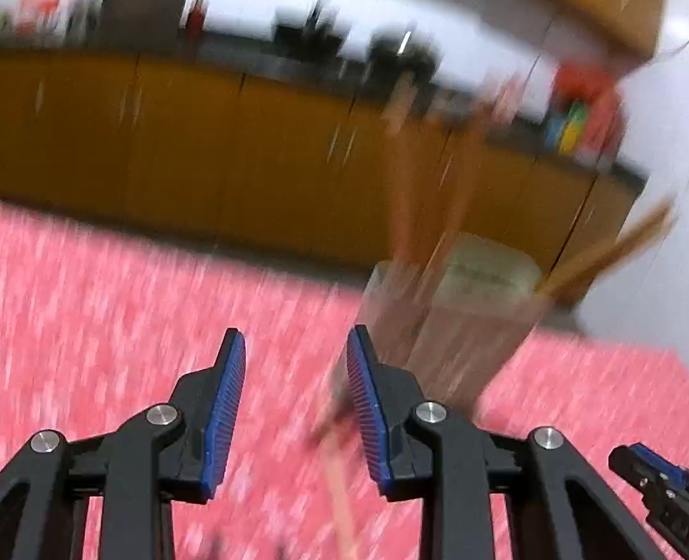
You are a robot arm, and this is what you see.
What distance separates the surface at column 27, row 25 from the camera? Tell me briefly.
About 1.11 meters from the camera.

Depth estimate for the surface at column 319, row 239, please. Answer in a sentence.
It's 1.55 meters away.

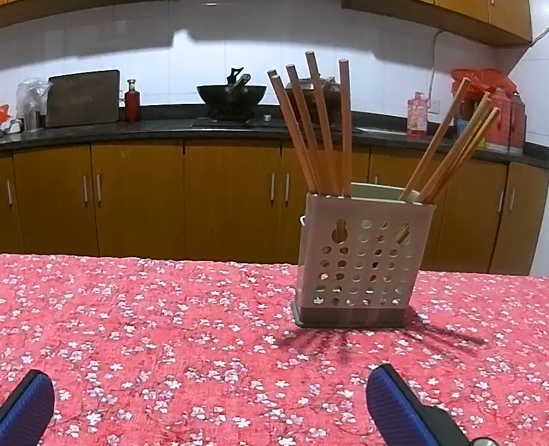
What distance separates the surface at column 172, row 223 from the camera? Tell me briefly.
About 1.50 meters from the camera.

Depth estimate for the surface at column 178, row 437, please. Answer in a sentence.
It's 0.23 meters away.

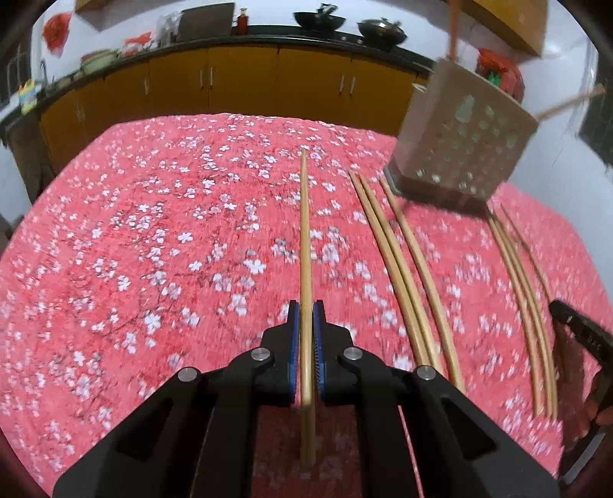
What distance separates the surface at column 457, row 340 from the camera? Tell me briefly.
About 0.13 meters from the camera.

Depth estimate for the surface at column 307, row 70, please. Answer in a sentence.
It's 0.97 meters away.

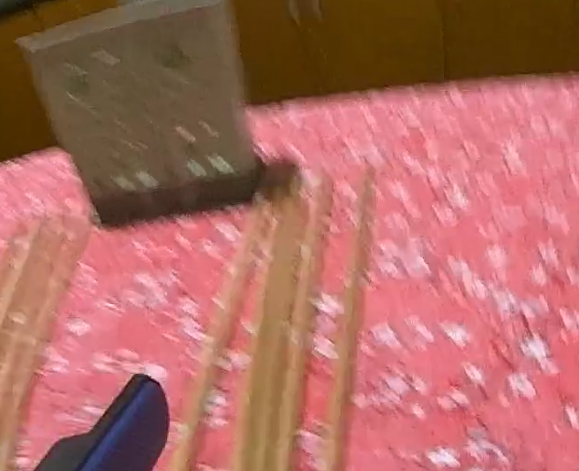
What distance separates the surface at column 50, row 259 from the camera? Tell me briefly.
About 0.37 meters from the camera.

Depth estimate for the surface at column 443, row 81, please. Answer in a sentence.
It's 1.49 meters away.

